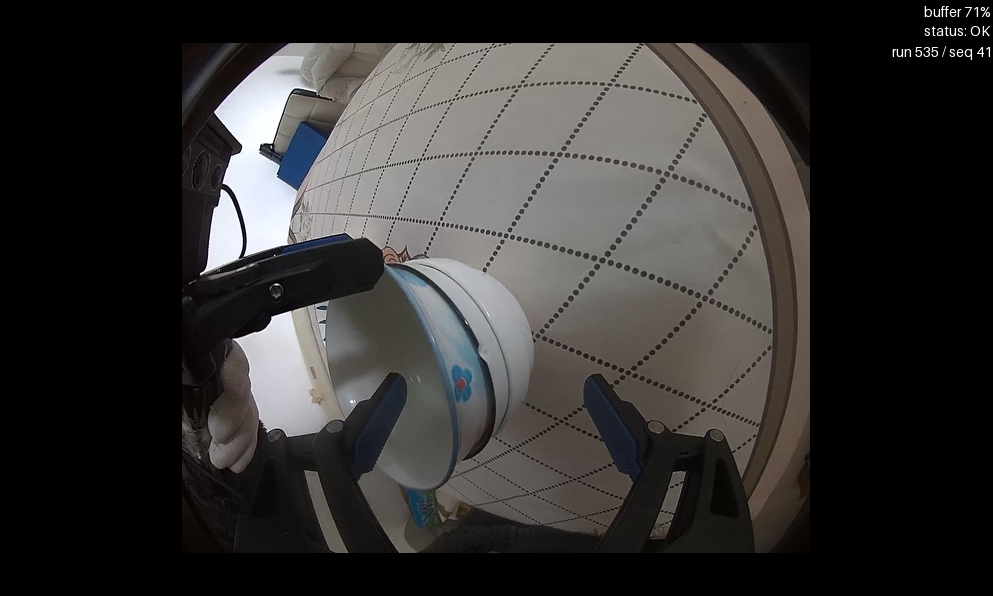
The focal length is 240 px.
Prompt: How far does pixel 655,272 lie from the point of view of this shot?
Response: about 10.6 centimetres

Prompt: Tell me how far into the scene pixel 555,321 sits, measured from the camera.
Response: about 14.7 centimetres

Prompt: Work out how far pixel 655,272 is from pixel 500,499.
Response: about 28.9 centimetres

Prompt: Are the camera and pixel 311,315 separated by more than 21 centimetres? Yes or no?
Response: yes

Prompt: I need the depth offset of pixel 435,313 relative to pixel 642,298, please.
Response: about -2.5 centimetres

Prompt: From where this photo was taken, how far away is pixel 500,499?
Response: about 22.8 centimetres

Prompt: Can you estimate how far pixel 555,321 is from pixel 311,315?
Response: about 64.3 centimetres

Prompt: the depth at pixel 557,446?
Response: about 16.6 centimetres

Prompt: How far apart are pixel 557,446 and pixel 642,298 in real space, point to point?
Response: about 13.1 centimetres

